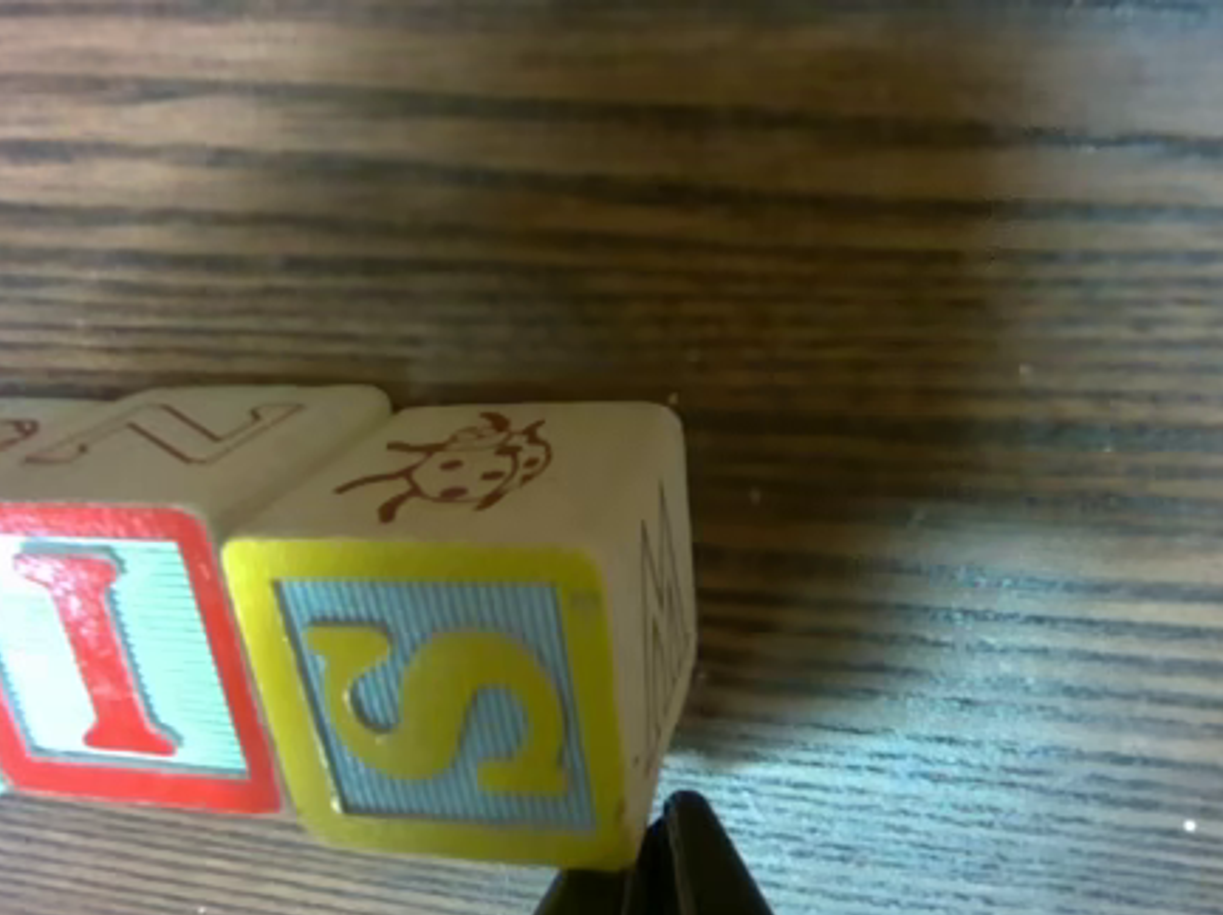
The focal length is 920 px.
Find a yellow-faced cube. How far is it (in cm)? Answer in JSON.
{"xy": [467, 577], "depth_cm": 6.5}
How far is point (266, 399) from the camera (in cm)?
9.1
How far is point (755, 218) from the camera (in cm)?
7.9
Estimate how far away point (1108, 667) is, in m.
0.090
